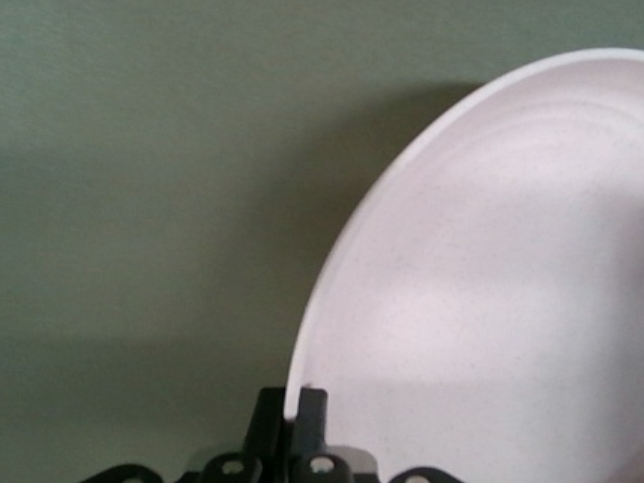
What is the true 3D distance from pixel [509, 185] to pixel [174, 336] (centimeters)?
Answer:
12.7
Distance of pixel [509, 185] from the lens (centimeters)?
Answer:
19.3
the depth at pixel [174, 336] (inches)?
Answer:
8.2
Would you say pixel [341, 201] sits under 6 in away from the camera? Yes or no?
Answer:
No.
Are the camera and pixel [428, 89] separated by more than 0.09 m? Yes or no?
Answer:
Yes.
